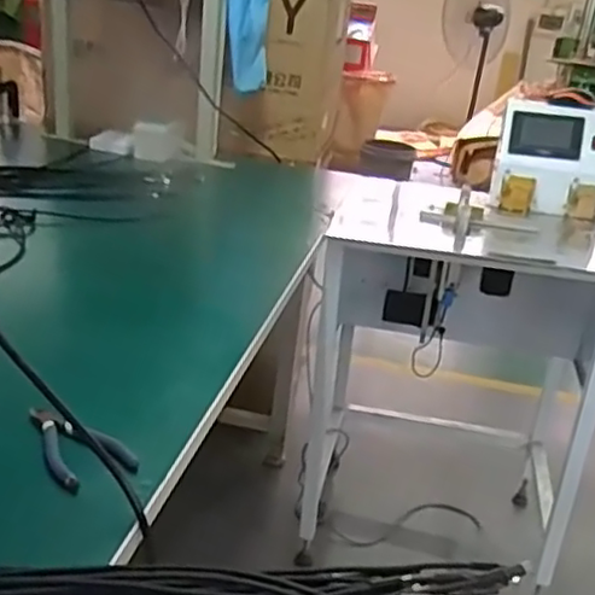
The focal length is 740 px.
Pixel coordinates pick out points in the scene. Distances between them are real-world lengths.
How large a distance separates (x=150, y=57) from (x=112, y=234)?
26.14 inches

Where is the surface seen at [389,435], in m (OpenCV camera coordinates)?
(0.238, 0.358, 1.906)

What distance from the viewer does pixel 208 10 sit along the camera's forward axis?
1496 millimetres

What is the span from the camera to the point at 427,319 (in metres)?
1.42

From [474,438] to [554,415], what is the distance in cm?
22.5

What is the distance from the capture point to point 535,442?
1732mm

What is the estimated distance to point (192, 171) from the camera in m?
1.50

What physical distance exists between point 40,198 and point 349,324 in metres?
0.73

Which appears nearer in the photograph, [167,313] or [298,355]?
[167,313]

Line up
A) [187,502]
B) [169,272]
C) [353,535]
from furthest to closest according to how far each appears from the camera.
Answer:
[187,502] → [353,535] → [169,272]

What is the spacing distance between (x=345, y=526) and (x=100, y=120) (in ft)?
3.75

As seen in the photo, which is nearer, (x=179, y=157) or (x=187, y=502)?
(x=179, y=157)

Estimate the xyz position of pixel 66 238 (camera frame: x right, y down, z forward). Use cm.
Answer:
(-40.5, -10.3, 131.9)

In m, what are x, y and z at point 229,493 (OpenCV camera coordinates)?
(-0.179, 0.519, 1.949)

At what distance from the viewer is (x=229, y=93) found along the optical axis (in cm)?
164.5

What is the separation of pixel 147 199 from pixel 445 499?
1060 mm

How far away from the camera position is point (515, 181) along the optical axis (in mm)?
1449

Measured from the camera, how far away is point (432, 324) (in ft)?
4.68

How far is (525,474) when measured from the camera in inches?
69.82

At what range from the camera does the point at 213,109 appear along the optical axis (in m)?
1.61

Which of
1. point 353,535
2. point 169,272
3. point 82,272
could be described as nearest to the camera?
point 82,272

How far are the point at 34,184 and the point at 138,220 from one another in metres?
0.20
